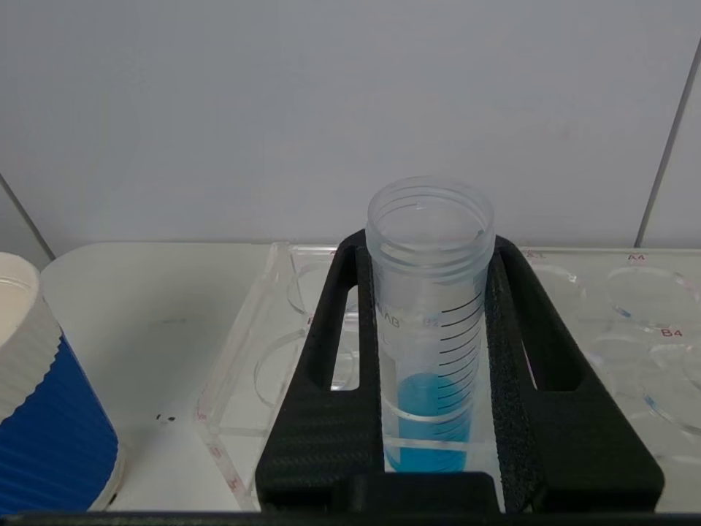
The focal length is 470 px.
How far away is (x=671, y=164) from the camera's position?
0.257 m

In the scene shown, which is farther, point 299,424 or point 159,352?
point 159,352

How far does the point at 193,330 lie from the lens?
0.970 feet

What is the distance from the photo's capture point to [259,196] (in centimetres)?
31.2

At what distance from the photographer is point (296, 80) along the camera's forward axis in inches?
10.14

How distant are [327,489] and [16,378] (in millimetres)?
136

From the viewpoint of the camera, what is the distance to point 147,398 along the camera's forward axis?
0.261 meters

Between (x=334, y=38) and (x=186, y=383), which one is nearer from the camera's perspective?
(x=334, y=38)

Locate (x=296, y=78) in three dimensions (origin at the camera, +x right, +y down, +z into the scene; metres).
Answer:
(-0.029, -0.100, 0.257)

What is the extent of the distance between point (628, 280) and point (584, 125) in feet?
0.308

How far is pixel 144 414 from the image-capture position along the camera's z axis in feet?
0.830

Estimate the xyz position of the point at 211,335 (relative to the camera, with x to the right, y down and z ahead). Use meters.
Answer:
(-0.083, 0.044, 0.292)

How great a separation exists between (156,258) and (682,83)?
341mm

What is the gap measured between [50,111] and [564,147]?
305mm

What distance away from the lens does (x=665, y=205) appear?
274 millimetres

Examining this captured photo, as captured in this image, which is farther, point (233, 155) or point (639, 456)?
point (233, 155)

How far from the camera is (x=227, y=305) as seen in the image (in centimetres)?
30.8
